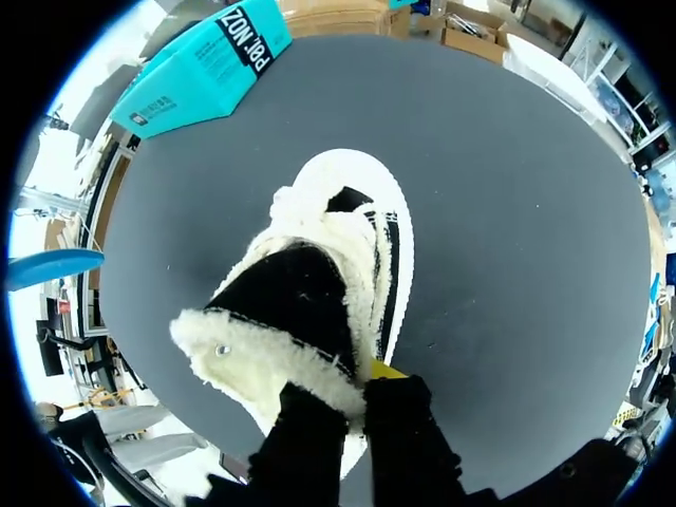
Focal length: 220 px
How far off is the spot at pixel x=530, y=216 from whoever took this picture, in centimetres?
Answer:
~16.6 cm
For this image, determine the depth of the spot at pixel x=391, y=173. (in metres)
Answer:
~0.188 m
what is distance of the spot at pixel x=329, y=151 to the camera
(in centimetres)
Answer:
~19.8 cm
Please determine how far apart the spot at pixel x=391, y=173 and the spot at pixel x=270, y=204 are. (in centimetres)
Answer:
~11.9 cm
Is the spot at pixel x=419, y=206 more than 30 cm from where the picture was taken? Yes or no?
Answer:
No
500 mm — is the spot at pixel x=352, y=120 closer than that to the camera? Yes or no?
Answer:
Yes
